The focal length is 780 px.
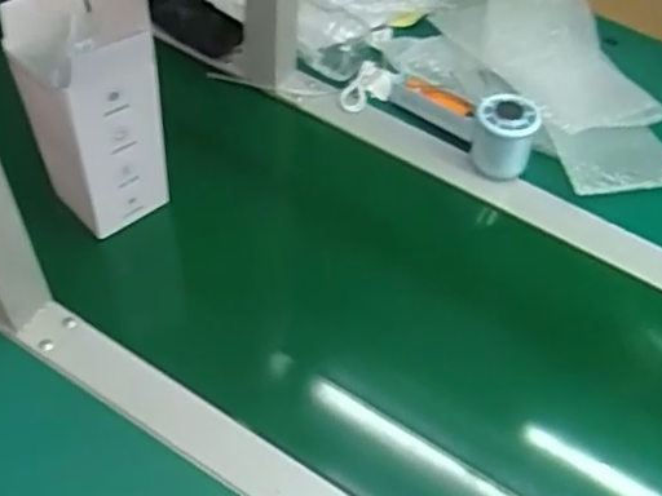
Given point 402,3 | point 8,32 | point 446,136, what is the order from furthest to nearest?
point 402,3 > point 446,136 > point 8,32

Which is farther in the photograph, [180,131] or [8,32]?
[180,131]

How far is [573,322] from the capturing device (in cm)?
96.3

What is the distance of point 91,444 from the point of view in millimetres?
567

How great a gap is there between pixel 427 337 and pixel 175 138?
0.418m

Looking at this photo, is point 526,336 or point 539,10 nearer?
point 539,10

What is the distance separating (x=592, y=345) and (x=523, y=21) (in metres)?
0.410

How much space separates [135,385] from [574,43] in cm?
53.7

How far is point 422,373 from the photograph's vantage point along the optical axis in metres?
1.022

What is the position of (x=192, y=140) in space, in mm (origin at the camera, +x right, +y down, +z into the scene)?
(-144, -112, 803)

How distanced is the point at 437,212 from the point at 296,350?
0.305 m

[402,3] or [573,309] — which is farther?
[573,309]

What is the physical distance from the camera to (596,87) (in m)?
0.752

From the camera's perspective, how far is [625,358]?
95.9cm

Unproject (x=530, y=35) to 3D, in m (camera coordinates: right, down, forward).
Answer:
(0.204, -0.218, 0.795)

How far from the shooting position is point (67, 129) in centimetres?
58.4

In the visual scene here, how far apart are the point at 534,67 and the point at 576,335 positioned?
14.32 inches

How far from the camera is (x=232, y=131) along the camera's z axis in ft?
2.608

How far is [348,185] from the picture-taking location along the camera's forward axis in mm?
790

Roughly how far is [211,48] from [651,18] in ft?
2.515

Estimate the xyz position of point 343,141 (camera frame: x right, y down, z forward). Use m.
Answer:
(0.012, -0.107, 0.775)

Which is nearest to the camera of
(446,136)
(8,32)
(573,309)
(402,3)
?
(8,32)

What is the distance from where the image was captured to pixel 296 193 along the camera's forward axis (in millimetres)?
803
